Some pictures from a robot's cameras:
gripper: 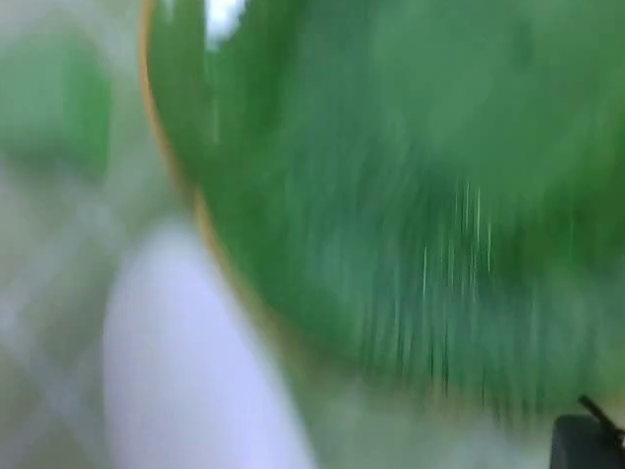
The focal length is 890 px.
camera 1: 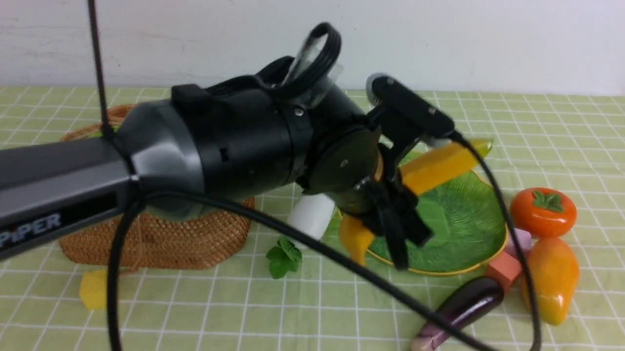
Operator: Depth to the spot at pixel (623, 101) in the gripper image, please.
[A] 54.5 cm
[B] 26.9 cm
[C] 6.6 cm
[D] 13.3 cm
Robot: B
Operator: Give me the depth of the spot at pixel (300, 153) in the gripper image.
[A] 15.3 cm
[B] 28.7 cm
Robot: B
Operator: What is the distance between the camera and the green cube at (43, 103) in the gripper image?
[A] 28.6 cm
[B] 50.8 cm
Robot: A
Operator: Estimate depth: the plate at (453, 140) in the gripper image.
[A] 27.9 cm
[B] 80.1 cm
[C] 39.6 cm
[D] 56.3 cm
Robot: A
